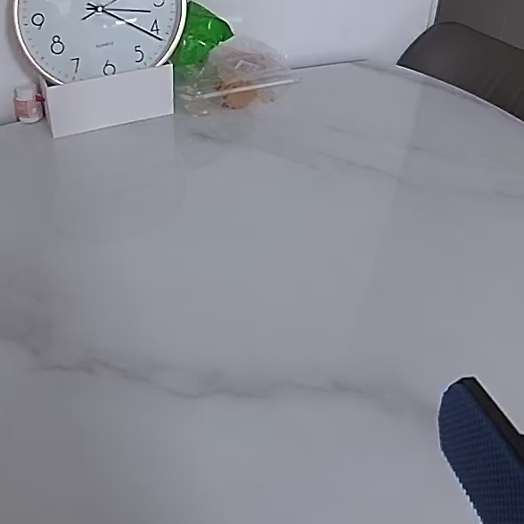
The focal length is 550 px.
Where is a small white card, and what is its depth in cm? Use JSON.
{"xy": [109, 106], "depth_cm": 80.0}
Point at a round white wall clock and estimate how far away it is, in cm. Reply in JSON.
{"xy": [98, 5], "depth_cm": 73.9}
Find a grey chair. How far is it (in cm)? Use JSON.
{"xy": [512, 85], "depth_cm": 95.8}
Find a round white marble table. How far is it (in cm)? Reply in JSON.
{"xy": [227, 282], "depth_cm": 57.7}
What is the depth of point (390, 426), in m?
0.445
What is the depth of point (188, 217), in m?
0.653
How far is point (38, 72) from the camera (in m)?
0.748
